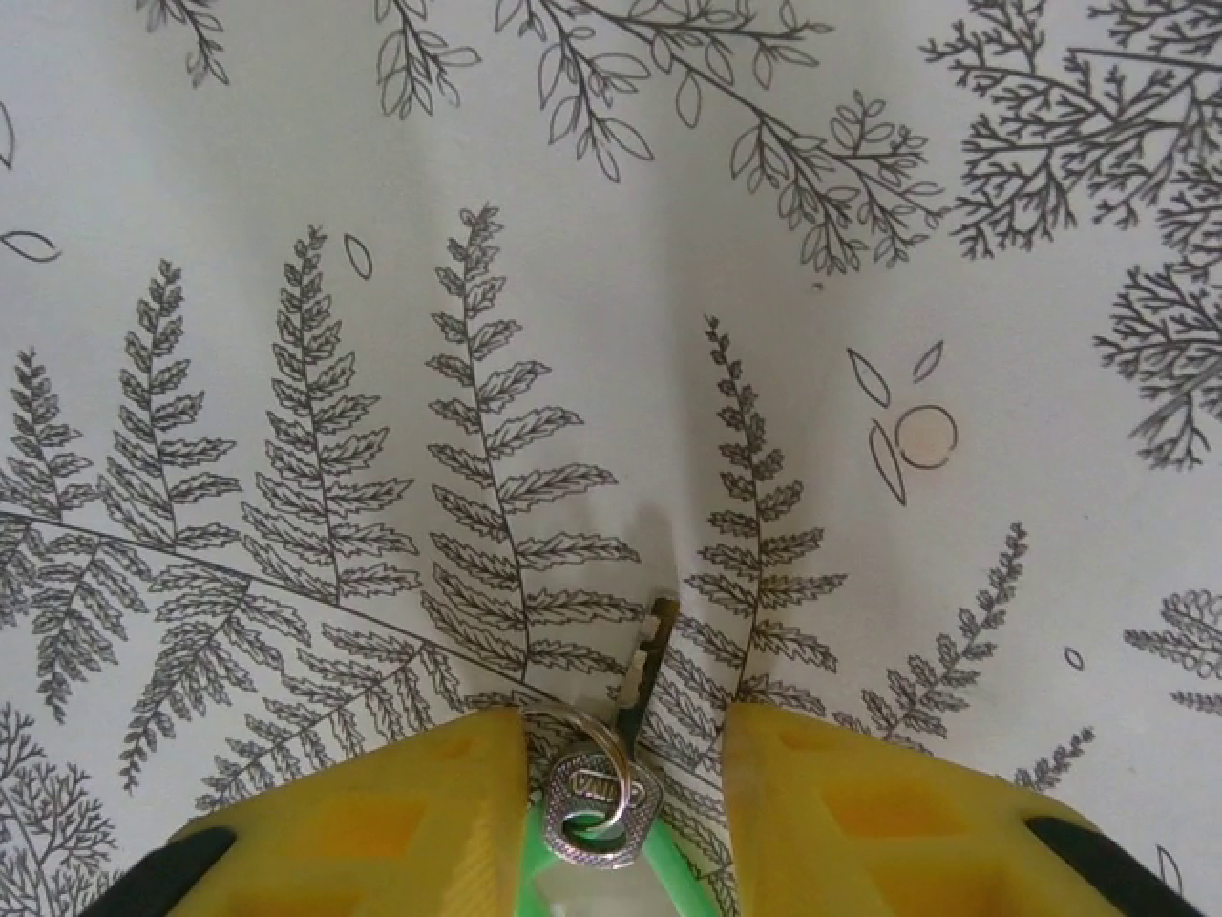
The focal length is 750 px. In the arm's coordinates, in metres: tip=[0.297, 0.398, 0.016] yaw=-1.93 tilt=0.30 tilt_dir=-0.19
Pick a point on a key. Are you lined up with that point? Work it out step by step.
Key: pixel (583, 788)
Going straight down, the gripper lands at: (626, 742)
Error right in the picture ≈ -0.005 m
Error up in the picture ≈ -0.006 m
Picture right, in the arm's axes = (cos(yaw), sin(yaw)) = (cos(-1.93), sin(-1.93)) = (-0.352, -0.936)
Picture up, in the arm's axes = (-sin(yaw), cos(yaw)) = (0.936, -0.352)
Move = error right × picture right + error up × picture up = -0.005 × (-0.352, -0.936) + (-0.006) × (0.936, -0.352) = (-0.004, 0.007) m
Target = tip + move = (0.297, 0.398) + (-0.004, 0.007) = (0.293, 0.405) m
Distance to move = √((-0.004)² + 0.007²) = 0.008 m
Lined up (within 0.02 m)? 0.008 < 0.02, so yes
